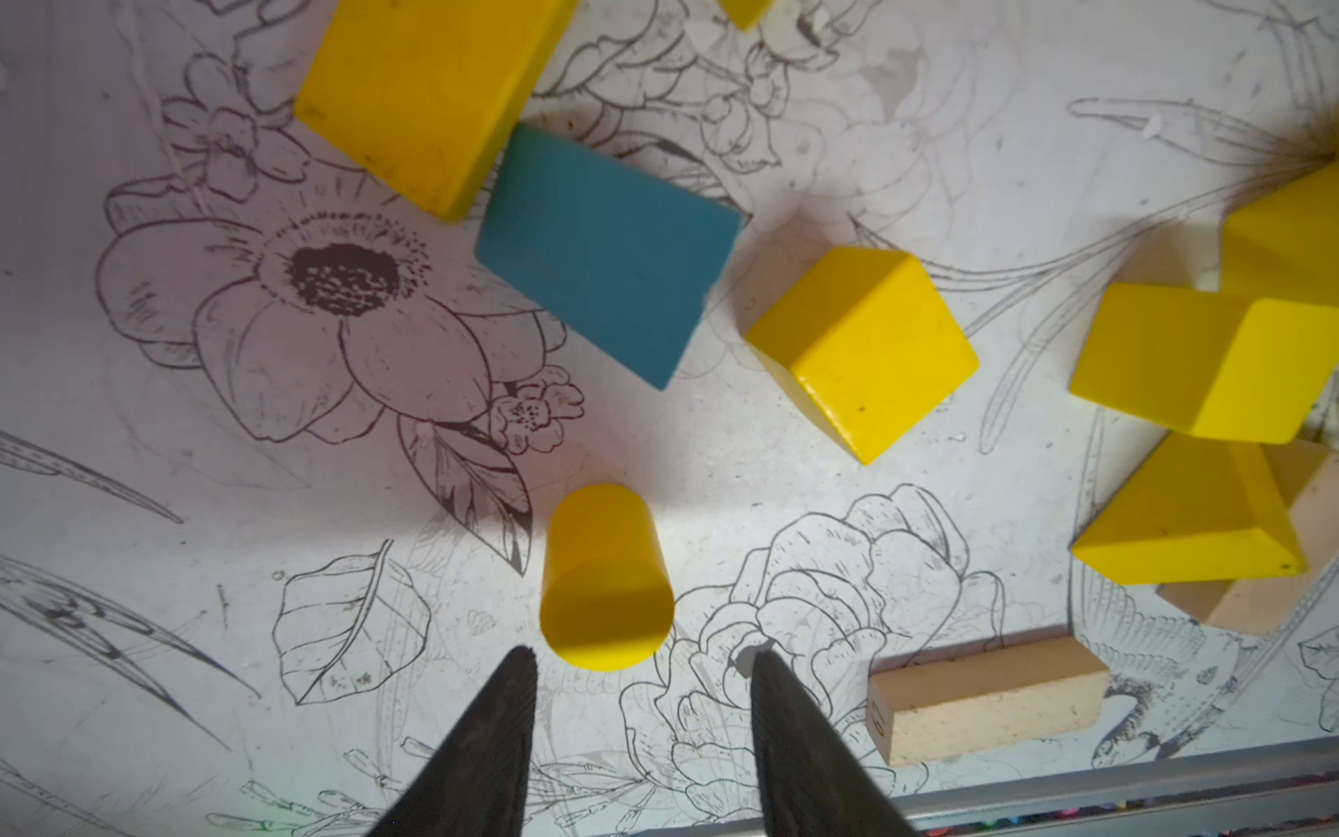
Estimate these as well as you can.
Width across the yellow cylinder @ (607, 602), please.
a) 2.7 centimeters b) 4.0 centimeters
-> a
